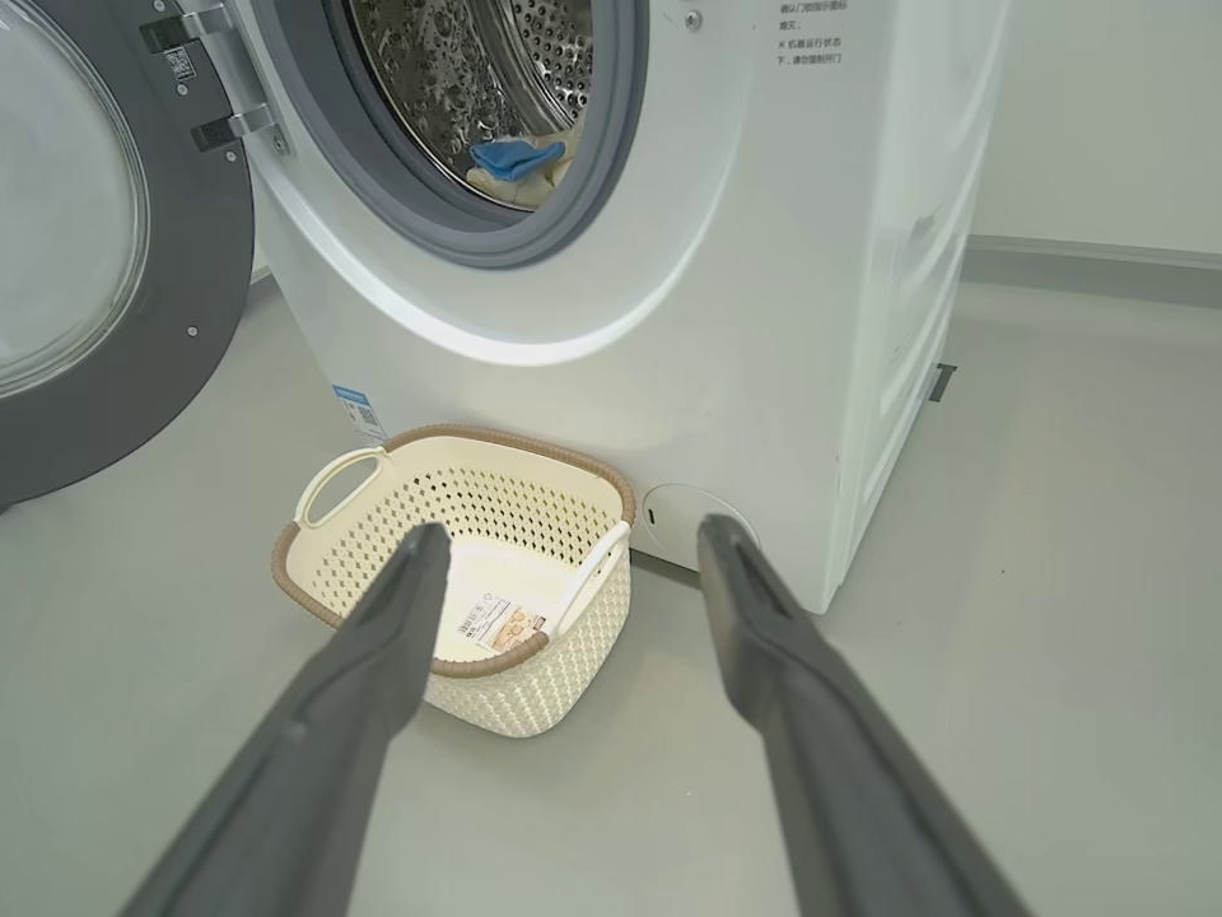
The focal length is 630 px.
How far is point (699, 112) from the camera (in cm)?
31.5
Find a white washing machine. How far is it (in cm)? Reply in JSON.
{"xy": [670, 310], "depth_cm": 38.5}
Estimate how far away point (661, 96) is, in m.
0.32
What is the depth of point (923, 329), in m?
0.51
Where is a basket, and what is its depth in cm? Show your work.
Pixel: (528, 501)
Edges: (312, 481), (617, 634)
Size in the image = sqrt((617 - 312)**2 + (634 - 481)**2) = 341 px
True size ~ 29.8 cm
Depth = focal length * true size / size in the image = 630 * 29.8 / 341 = 55.1 cm
